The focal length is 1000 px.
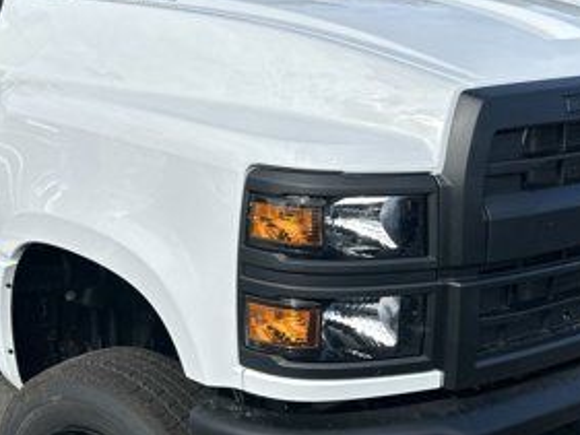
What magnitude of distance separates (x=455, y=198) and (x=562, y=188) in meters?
0.31

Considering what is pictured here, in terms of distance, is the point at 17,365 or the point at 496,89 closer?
the point at 496,89

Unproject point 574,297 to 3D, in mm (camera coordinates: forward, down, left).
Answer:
(2222, 177, -623)

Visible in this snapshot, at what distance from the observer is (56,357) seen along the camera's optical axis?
3.03 meters

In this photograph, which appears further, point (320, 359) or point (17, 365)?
point (17, 365)

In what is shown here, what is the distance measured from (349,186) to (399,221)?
13 cm

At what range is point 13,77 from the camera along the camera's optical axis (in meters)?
2.73

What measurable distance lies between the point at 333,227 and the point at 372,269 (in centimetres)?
11

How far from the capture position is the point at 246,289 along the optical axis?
6.43ft

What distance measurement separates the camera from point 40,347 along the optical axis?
2.96 metres

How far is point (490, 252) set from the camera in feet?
6.46

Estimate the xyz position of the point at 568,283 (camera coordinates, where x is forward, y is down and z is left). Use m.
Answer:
(2.20, 0.14, -0.60)

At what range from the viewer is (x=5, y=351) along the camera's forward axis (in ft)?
9.20

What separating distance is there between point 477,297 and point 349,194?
1.11ft

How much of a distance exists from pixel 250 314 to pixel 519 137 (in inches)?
25.2

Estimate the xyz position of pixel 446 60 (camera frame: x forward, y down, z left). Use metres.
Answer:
(2.09, -0.32, -0.32)

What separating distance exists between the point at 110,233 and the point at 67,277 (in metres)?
0.56

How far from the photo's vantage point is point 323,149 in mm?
1927

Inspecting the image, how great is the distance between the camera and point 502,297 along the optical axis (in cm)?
207

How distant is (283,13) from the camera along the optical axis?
2.41 meters
